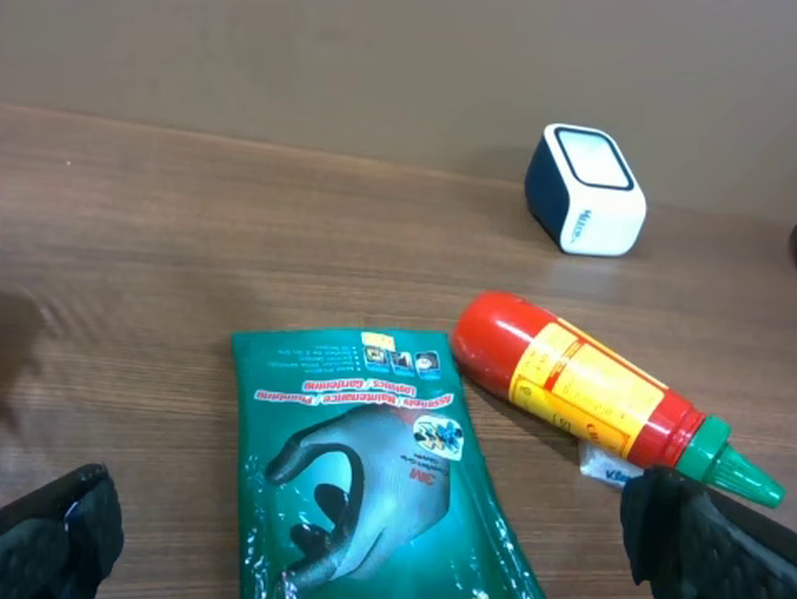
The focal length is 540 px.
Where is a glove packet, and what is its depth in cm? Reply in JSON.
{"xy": [372, 523], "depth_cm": 24.4}
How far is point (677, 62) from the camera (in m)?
0.578
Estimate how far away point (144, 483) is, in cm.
25.7
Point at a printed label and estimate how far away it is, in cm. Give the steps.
Position in the image: (576, 386)
Edge pixels: (525, 353), (643, 427)
Size in the image = √((643 − 525)² + (427 − 353)²) = 139 px
Physical size ≈ 7.2 cm
Distance from the camera = focal length × physical size / size in the image = 540 × 7.2 / 139 = 28.0 cm
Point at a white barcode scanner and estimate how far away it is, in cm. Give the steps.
Position in the image: (584, 192)
Edge pixels: (525, 184), (643, 196)
Size in the image = √((643 − 525)² + (196 − 184)²) = 119 px
Physical size ≈ 11.7 cm
Distance from the camera = focal length × physical size / size in the image = 540 × 11.7 / 119 = 53.1 cm
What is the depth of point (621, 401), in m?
0.285
